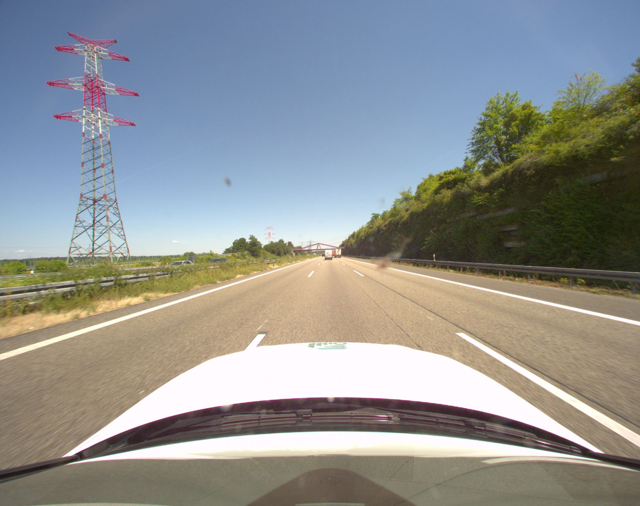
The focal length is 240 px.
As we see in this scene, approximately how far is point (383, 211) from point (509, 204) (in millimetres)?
48019

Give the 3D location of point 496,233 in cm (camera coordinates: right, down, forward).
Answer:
(1293, -133, 1804)

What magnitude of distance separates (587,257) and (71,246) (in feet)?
296

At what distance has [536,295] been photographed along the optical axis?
796cm

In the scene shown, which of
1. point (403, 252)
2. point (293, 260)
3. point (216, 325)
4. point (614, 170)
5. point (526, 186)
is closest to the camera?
point (216, 325)

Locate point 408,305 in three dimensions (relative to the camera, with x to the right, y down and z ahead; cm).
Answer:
(238, 153, 682)

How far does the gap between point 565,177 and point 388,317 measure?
15241mm

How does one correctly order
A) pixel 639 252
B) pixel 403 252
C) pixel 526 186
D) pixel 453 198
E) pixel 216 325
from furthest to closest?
pixel 403 252, pixel 453 198, pixel 526 186, pixel 639 252, pixel 216 325

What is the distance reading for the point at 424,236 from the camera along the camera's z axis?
33.1 metres

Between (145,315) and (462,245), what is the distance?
23.5m

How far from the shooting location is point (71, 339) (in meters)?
4.41

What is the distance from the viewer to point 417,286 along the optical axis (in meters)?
10.9

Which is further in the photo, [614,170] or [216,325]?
[614,170]

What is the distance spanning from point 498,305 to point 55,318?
1132 centimetres

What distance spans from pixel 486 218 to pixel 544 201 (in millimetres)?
6548

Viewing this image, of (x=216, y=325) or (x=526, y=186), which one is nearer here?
(x=216, y=325)

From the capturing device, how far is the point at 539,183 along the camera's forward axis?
15.0 m

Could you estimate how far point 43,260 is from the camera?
3901 centimetres

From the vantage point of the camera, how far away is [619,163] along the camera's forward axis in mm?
10931

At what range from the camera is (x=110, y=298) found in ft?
27.0

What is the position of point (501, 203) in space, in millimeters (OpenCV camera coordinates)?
(13429, -3581, 18128)

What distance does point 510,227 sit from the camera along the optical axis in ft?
56.9

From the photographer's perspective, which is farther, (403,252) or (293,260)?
(293,260)
